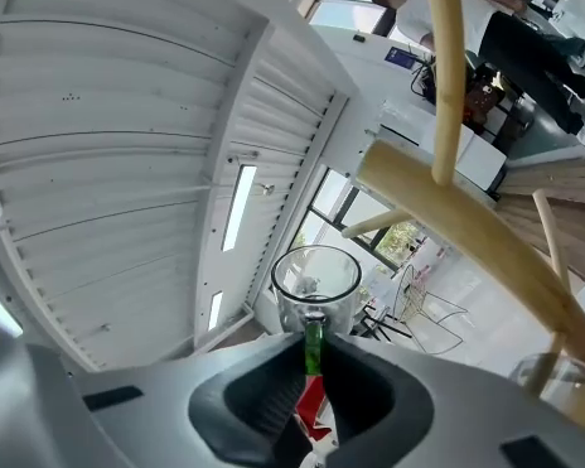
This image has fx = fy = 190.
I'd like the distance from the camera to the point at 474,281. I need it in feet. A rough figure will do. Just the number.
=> 5
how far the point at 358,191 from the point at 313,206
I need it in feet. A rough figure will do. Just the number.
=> 3
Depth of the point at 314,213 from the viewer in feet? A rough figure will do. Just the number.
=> 13
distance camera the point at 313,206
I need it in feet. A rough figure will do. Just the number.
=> 13
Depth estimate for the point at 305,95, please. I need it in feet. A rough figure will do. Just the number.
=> 8
